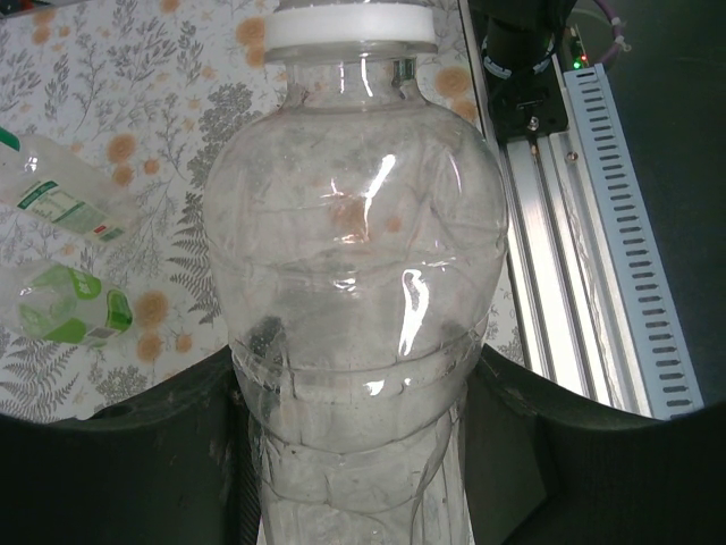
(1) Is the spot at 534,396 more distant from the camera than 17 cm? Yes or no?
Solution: No.
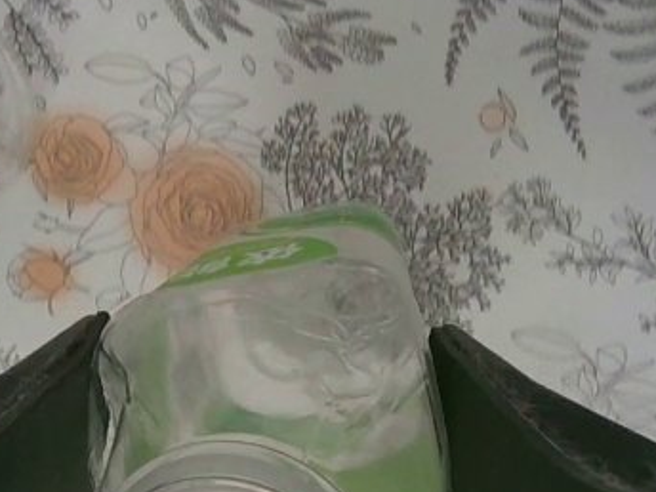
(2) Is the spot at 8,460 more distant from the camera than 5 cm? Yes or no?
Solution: Yes.
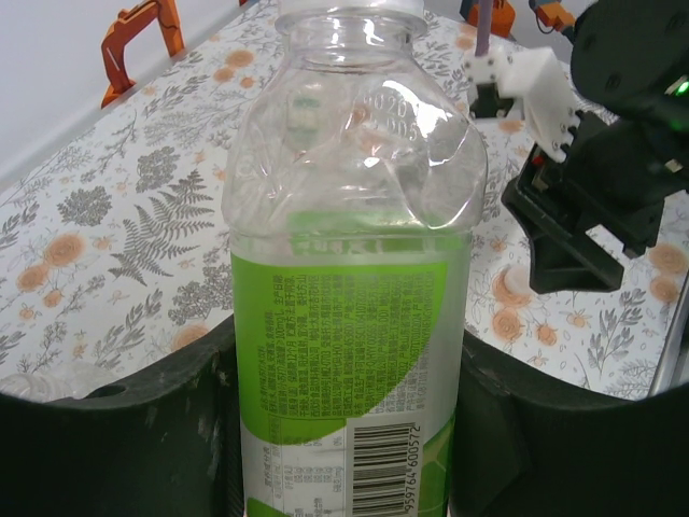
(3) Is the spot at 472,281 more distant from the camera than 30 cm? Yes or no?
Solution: Yes.
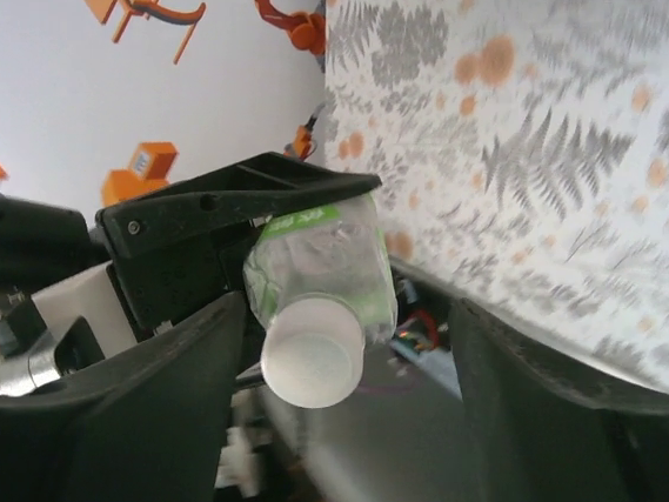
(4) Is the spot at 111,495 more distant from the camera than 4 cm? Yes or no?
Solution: Yes.
